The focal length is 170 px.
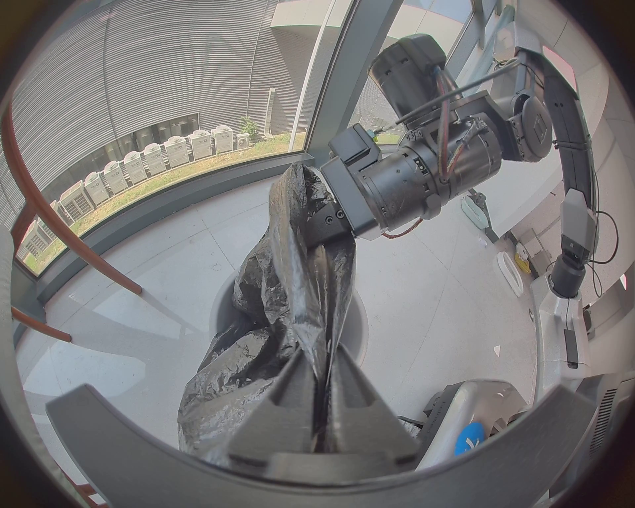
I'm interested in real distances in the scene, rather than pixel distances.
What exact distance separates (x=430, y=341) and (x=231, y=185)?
3.248 ft

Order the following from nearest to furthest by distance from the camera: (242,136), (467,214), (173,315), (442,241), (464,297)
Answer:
(173,315)
(242,136)
(464,297)
(442,241)
(467,214)

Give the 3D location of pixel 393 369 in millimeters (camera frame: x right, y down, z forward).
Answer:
(237, 357, 446)

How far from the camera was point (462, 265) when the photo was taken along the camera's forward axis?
872 mm

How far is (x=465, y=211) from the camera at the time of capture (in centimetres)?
141.5

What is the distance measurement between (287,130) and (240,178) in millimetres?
338

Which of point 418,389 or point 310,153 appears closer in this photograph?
point 418,389

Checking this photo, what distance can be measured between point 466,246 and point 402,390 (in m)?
1.14

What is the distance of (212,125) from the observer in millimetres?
467

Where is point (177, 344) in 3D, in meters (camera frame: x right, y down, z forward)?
(-0.348, 0.224, 0.324)

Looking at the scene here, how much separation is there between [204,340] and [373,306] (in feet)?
1.68

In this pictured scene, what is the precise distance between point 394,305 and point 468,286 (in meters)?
0.63

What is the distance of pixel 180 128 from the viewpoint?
1.292ft

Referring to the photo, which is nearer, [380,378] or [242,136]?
[380,378]

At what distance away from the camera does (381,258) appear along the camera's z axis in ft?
2.22

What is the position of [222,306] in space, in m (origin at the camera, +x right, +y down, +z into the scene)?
(-0.129, 0.070, 0.210)

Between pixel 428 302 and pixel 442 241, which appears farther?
pixel 442 241

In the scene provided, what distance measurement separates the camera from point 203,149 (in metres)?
0.52

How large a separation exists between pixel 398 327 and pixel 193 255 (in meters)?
0.70

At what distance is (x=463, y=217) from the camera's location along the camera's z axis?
132.6 centimetres

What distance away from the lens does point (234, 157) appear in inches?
25.15

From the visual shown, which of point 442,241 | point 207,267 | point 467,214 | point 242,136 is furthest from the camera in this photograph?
point 467,214

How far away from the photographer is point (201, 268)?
1.469 ft
